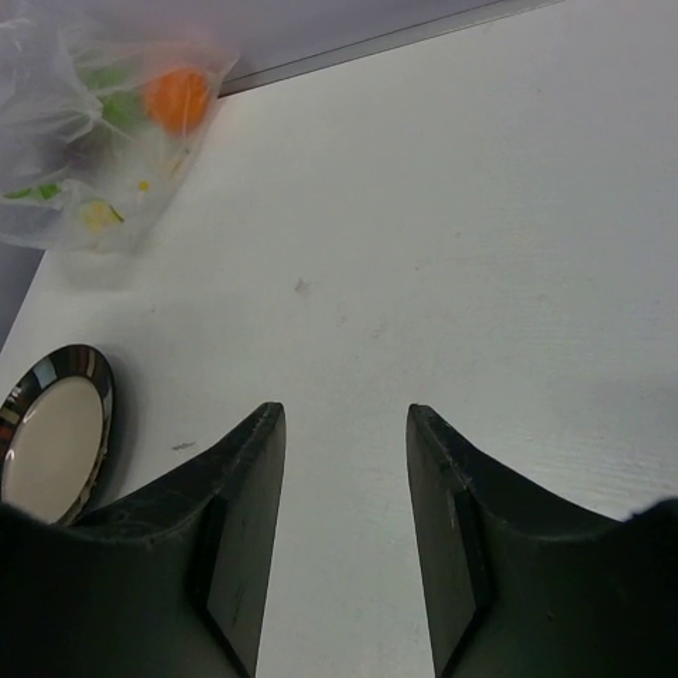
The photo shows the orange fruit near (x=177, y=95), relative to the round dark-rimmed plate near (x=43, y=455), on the right.
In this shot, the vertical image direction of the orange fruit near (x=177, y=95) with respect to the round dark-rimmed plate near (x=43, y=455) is up.
